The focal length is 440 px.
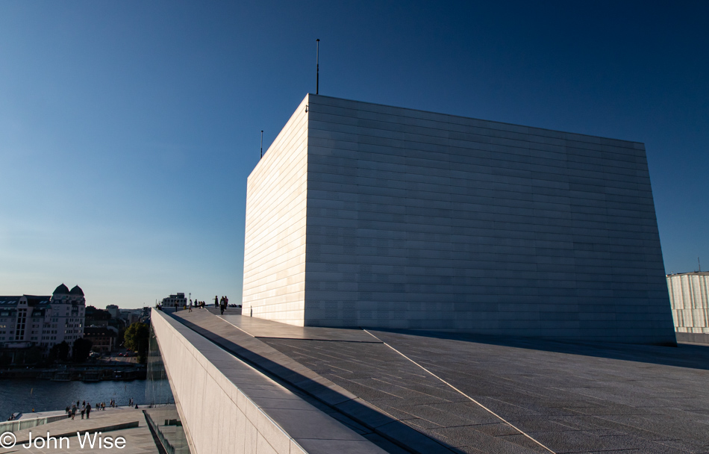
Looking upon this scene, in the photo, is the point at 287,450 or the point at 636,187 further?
the point at 636,187

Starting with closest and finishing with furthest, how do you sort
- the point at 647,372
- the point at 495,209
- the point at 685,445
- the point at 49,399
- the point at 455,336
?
the point at 685,445 < the point at 647,372 < the point at 455,336 < the point at 495,209 < the point at 49,399

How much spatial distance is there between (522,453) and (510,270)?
19.6m

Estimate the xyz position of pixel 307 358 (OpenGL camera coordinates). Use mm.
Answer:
(-1058, -2987, -9953)

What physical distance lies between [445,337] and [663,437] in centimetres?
1279

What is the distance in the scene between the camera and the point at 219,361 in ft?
23.9

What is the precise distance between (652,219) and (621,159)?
4002 mm

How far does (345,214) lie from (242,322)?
23.3 feet

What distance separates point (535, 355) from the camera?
42.6 feet

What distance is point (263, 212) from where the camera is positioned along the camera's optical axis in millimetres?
28922

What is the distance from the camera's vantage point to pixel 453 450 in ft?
13.8

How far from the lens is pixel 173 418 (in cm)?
1261

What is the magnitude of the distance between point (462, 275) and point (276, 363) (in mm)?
14230

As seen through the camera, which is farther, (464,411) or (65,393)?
(65,393)

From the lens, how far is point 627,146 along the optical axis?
85.8 ft

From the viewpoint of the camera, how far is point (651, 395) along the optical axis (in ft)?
23.7

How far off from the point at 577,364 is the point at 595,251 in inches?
592

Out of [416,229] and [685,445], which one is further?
[416,229]

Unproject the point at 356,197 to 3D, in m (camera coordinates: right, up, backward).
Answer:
(0.09, 1.42, -21.14)

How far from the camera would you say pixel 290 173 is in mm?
23391

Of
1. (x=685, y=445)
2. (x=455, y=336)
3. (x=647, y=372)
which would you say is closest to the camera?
(x=685, y=445)

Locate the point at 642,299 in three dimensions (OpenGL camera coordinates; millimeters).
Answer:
(16067, -4022, -24516)

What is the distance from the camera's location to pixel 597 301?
2370 centimetres
